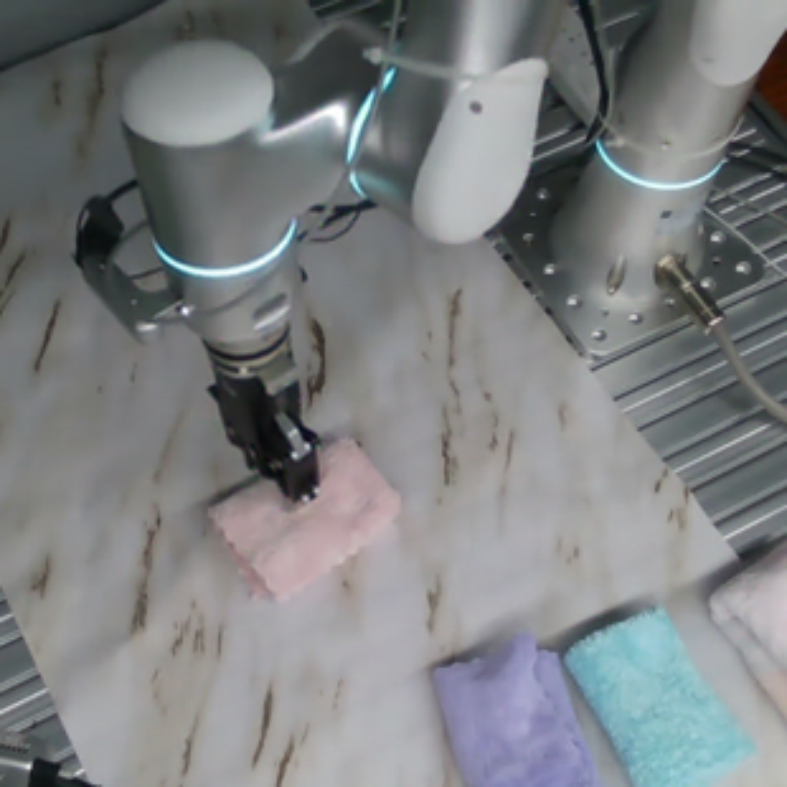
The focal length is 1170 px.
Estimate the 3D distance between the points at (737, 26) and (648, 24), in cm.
9.2
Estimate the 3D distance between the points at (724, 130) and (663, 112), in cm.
6.6
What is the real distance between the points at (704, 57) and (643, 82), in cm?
6.9
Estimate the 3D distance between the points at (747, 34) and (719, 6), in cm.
5.0
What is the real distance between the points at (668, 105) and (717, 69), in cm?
5.5
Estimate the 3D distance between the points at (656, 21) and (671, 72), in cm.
4.3
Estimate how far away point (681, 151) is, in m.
1.040
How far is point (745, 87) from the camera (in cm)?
99.2
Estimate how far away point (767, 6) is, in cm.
89.8
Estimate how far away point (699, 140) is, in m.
1.030
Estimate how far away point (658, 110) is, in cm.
100.8
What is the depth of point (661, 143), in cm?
103.7
